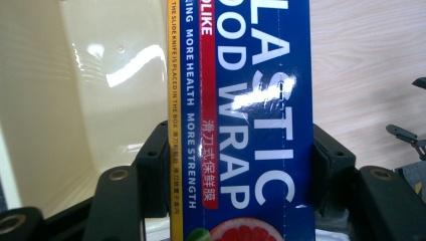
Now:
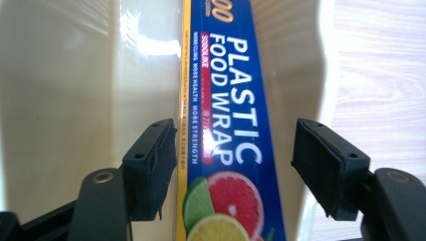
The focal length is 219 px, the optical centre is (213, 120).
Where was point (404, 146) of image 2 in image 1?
[329, 111]
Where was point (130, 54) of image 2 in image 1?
[90, 89]
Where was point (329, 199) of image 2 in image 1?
on the gripper
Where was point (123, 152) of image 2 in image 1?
[103, 161]
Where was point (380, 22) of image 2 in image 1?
hidden
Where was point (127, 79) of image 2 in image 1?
[92, 107]
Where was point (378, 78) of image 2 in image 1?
hidden
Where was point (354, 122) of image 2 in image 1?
hidden
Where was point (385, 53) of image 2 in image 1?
hidden
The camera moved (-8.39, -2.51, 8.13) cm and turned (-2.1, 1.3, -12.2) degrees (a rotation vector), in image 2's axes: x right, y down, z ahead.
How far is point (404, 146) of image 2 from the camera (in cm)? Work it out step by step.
In image 1: (329, 111)
Lens distortion: small
With the camera's turn undone = (329, 111) rotated by (2.1, -1.3, 12.2) degrees = (323, 127)
Shift in x = 323 - 404 = -81 px
Pixels from centre = 323 - 213 = 110 px
Depth = (focal length * move right - pixels from centre * move ahead) / shift = (219 * (-8.39) - 110 * 8.13) / (-81) = (-1837.41 - 894.3) / (-81) = -2731.71 / (-81) = 33.7 cm
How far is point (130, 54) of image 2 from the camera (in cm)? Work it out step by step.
In image 1: (90, 89)
Lens distortion: small
With the camera's turn undone = (90, 89) rotated by (2.1, -1.3, 12.2) degrees = (93, 54)
Shift in x = 93 - 130 = -37 px
Pixels from centre = 93 - 213 = -120 px
Depth = (focal length * move right - pixels from centre * move ahead) / shift = (219 * (-8.39) - (-120) * 8.13) / (-37) = (-1837.41 - (-975.6)) / (-37) = -861.81 / (-37) = 23.3 cm
